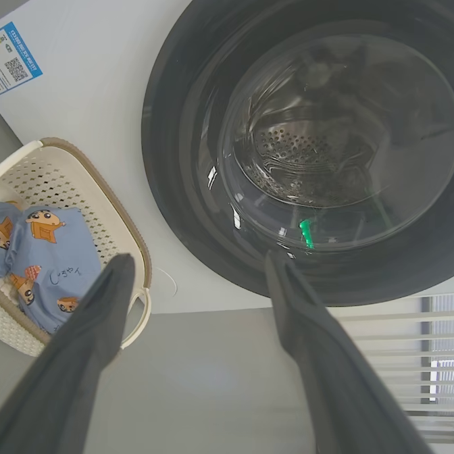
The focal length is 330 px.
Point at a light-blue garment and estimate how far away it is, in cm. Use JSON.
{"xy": [48, 262], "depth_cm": 43.2}
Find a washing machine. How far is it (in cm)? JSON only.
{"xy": [366, 118], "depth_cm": 43.8}
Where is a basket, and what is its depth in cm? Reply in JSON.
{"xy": [48, 175], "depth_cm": 49.6}
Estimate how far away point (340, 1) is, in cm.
31.2
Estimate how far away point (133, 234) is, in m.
0.572
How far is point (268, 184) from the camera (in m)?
0.530
